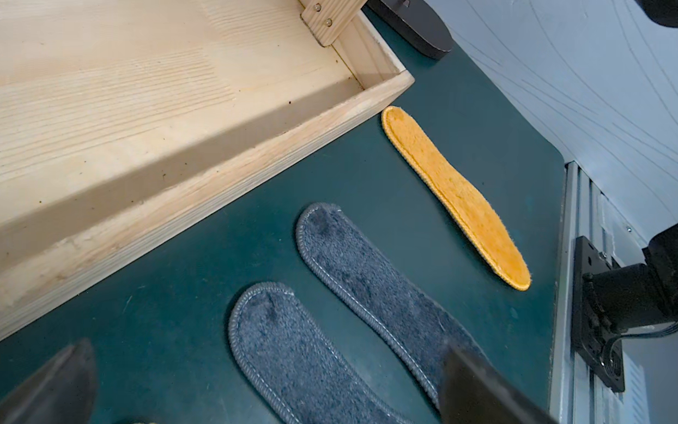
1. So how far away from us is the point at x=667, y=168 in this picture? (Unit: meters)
In camera coordinates, the point at x=667, y=168 has a depth of 0.730 m.
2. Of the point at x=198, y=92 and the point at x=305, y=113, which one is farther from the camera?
Of the point at x=305, y=113 and the point at x=198, y=92, the one sitting further away is the point at x=305, y=113.
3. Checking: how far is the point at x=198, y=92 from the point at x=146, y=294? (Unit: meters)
The 3D distance between the point at x=198, y=92 and the point at x=146, y=294 comes to 0.156 m.
